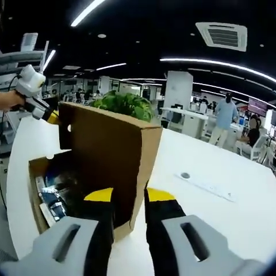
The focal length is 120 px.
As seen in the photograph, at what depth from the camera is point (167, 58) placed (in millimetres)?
3652

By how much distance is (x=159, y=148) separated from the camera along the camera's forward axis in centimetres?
67.0

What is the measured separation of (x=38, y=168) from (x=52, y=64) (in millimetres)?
6434

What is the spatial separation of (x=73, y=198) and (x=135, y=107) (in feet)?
1.66

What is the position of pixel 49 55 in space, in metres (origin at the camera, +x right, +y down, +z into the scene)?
(-3.240, -3.115, 2.820)

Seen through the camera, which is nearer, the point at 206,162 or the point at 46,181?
the point at 46,181

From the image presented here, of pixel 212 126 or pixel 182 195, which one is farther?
pixel 212 126

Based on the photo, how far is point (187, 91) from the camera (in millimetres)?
5104

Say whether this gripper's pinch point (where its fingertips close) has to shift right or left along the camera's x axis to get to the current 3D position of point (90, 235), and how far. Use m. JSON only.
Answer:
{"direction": "left", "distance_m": 0.026}

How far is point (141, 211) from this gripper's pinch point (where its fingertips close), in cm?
20.3

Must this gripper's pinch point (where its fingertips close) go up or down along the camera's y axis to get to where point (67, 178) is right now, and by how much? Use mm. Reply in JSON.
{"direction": "down", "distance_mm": 62}

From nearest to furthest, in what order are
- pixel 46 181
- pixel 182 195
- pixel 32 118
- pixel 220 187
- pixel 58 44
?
pixel 46 181
pixel 182 195
pixel 220 187
pixel 32 118
pixel 58 44

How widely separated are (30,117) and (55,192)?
1.42 m

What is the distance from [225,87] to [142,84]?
435.0cm

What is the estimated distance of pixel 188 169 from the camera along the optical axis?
49.8 centimetres

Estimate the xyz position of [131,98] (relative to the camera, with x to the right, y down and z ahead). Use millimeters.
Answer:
(-33, -213, 621)

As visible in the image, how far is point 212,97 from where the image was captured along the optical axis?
524.5cm

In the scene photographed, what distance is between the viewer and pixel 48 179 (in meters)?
0.26

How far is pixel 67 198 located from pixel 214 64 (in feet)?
16.53

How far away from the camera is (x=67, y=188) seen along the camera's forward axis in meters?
0.24

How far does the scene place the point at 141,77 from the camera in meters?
5.52

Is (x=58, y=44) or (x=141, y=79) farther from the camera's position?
(x=141, y=79)

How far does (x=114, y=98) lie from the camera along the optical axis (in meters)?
0.59

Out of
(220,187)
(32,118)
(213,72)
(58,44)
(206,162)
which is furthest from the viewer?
(213,72)

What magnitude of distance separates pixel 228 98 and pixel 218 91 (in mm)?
4135

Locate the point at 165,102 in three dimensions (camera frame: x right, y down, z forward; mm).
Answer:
(1353, -1714, 5543)

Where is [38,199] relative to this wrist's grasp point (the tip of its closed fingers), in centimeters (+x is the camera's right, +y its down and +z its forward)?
(-23.0, 9.5, 5.5)
